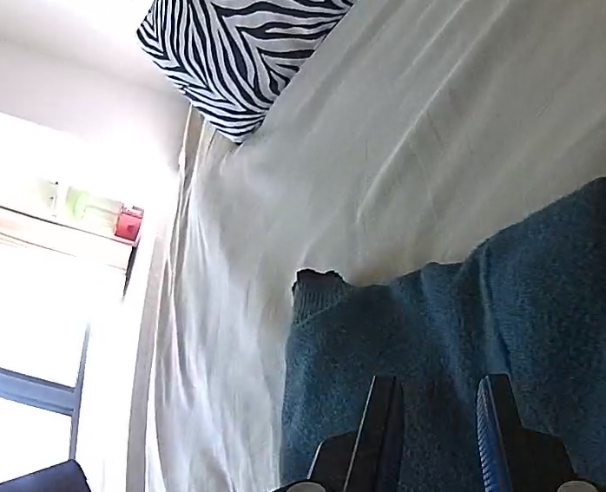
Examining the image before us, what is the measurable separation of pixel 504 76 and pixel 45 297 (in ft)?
9.920

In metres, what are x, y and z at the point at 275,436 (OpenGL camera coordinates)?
(-0.027, -0.153, -0.417)

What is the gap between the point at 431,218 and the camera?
29.1 cm

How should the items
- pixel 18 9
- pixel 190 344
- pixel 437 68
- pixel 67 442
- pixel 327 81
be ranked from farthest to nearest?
pixel 67 442 > pixel 18 9 > pixel 190 344 > pixel 327 81 > pixel 437 68

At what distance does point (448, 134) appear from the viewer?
0.970 feet

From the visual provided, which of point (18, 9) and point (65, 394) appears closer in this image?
point (18, 9)

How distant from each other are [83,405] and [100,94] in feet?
4.913

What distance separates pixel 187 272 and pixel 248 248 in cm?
33.9

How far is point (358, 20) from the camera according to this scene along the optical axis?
0.513m

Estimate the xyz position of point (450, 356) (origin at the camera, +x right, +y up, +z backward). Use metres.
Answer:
(0.061, -0.047, -0.215)

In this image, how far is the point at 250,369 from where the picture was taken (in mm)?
501

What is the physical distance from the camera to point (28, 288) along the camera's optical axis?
2.767 meters

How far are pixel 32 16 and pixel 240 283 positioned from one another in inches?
84.88

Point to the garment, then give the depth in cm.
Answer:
[540, 320], 15.7 cm

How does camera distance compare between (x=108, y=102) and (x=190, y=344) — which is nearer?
(x=190, y=344)

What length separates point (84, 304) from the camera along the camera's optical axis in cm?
286.6

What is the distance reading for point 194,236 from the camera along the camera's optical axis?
93.1cm

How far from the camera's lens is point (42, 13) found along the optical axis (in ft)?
6.690
